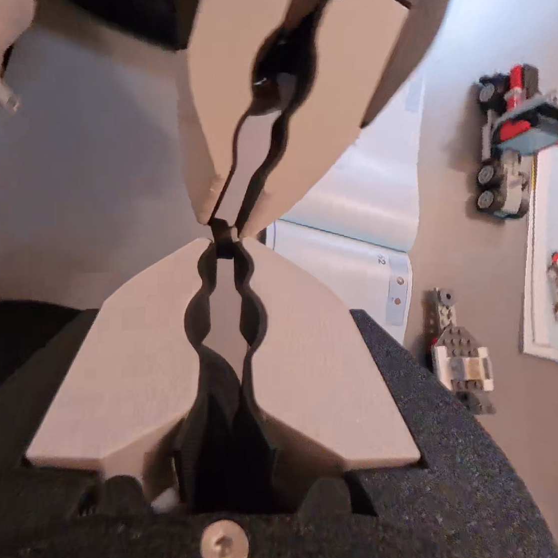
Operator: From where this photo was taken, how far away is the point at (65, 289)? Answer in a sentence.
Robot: Along the camera's viewing axis, the point at (65, 289) is 23.6 centimetres out.
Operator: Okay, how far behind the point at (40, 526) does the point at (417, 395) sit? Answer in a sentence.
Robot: The distance from the camera to the point at (417, 395) exceeds that to the point at (40, 526) by 2.7 centimetres.
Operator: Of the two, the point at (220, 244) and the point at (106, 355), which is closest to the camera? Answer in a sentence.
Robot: For the point at (220, 244) versus the point at (106, 355), closer to the camera is the point at (106, 355).
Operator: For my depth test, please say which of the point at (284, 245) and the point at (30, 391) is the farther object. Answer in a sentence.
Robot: Between the point at (284, 245) and the point at (30, 391), the more distant from the lens is the point at (284, 245).
